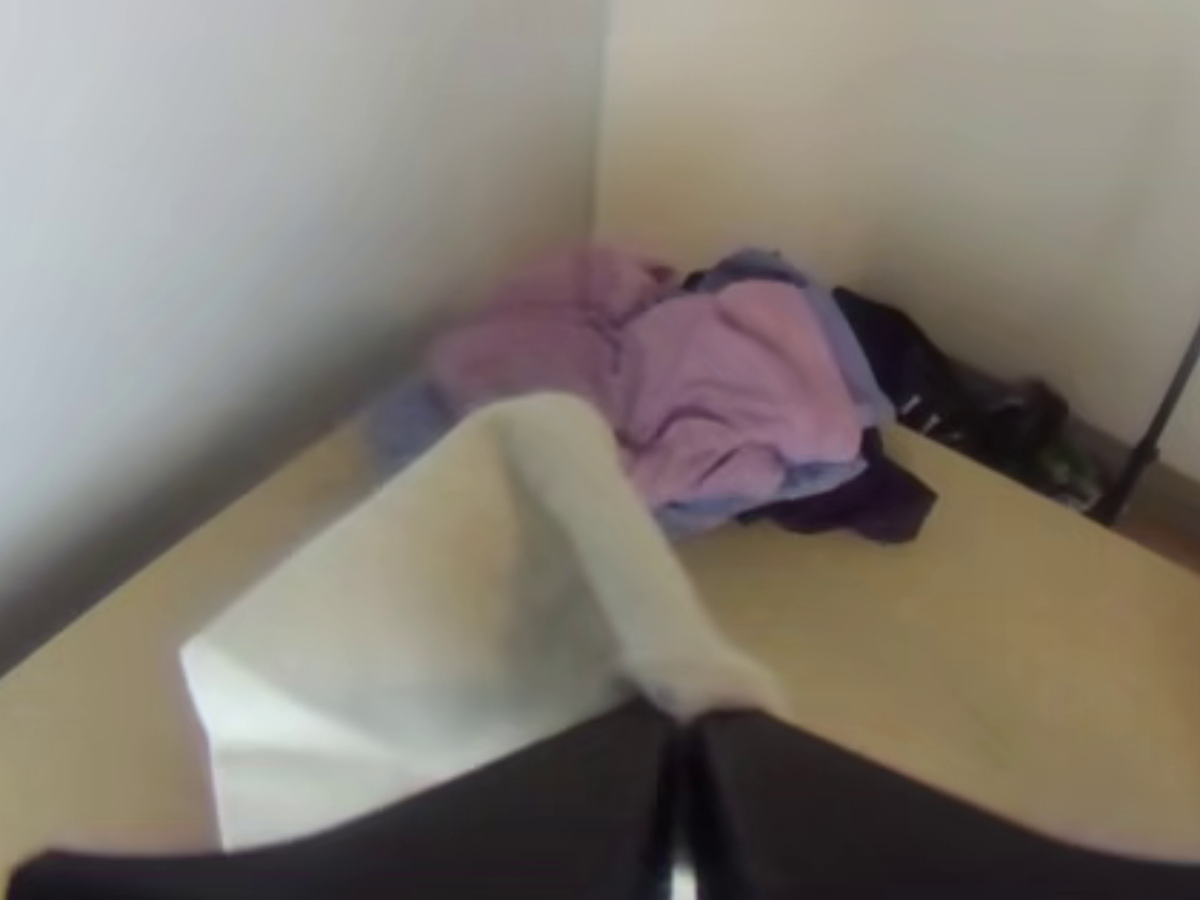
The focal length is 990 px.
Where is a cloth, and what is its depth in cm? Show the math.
Pixel: (707, 370)
Endpoints: (445, 338), (859, 422)
Apparent size = √((859 - 445)² + (422 - 338)²) = 422 px
True size ≈ 25.3 cm
Distance from the camera = focal length × true size / apparent size = 990 × 25.3 / 422 = 59.4 cm
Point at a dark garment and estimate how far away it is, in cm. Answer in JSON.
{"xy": [878, 510], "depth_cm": 61.1}
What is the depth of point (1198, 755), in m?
0.516
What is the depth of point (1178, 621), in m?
0.596
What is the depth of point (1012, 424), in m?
1.953
